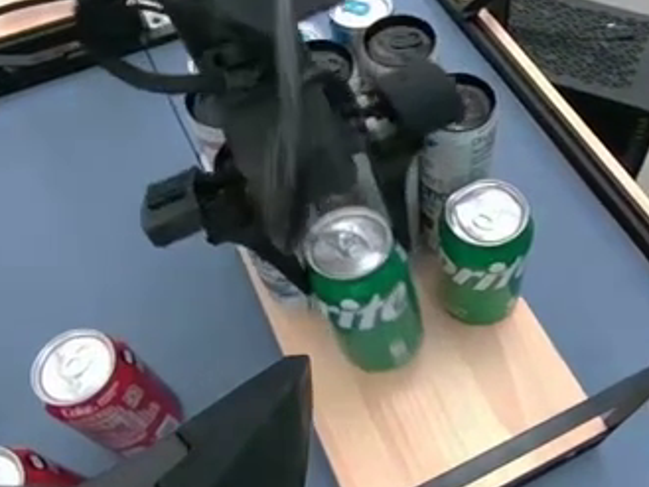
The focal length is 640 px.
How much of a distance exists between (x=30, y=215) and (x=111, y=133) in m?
0.121

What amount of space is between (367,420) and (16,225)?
421mm

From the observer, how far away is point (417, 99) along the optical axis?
1.130 ft

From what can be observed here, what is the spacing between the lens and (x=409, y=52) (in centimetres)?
46.7

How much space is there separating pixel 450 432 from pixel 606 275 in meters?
0.221

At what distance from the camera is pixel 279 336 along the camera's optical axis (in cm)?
52.7

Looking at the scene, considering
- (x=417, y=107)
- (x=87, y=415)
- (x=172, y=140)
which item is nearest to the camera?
(x=417, y=107)

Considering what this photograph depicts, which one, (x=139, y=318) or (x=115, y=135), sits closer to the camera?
(x=139, y=318)

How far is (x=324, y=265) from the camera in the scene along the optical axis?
36.2 cm

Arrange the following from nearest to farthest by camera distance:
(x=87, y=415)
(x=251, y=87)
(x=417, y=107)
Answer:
(x=251, y=87) < (x=417, y=107) < (x=87, y=415)

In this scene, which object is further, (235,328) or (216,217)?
(235,328)

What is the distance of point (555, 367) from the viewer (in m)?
0.468

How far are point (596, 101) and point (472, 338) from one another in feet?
2.403

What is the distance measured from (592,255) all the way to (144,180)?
0.453 metres

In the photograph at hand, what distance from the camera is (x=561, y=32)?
1.126 m

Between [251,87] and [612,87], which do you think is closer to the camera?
[251,87]

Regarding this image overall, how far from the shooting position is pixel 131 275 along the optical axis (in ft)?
2.079

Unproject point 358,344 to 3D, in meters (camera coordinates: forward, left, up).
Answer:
(0.438, -0.024, -0.069)

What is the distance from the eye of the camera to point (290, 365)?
100 mm

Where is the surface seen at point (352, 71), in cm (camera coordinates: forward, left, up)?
(46.6, -2.1, 12.2)

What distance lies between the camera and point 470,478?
319 millimetres

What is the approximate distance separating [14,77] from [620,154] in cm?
92.3

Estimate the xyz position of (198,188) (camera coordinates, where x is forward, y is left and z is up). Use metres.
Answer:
(0.354, 0.064, 0.028)
